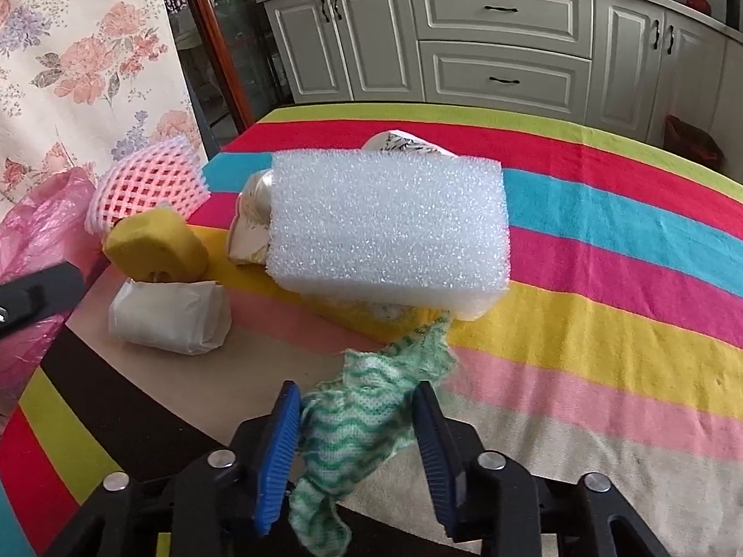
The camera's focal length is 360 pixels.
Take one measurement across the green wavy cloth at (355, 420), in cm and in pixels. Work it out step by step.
Actual size ≈ 3.6 cm
Edge pixels: (310, 392), (401, 449)
Size in pixels = √((401 − 310)² + (449 − 392)²) = 107 px
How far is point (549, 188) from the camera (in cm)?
21.2
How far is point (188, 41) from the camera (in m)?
1.933
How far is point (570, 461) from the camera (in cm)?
11.5
